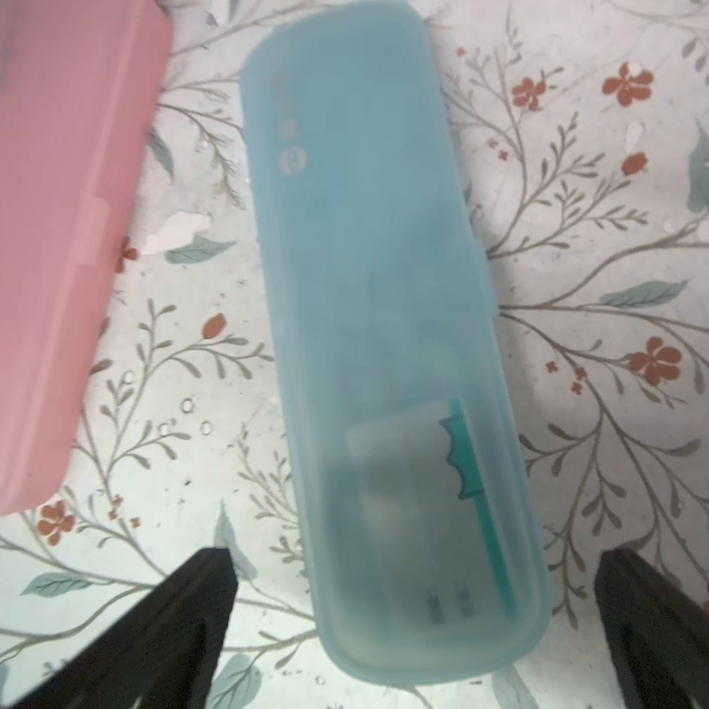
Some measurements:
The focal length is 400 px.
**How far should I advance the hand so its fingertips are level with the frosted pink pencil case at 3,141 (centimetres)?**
12.5 cm

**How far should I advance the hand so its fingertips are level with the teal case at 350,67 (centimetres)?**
13.7 cm

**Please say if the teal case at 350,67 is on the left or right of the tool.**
left

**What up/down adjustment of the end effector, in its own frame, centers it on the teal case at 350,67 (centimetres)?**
11.3 cm up

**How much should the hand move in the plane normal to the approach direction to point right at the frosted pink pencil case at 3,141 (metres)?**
0.178 m left / 0.087 m up

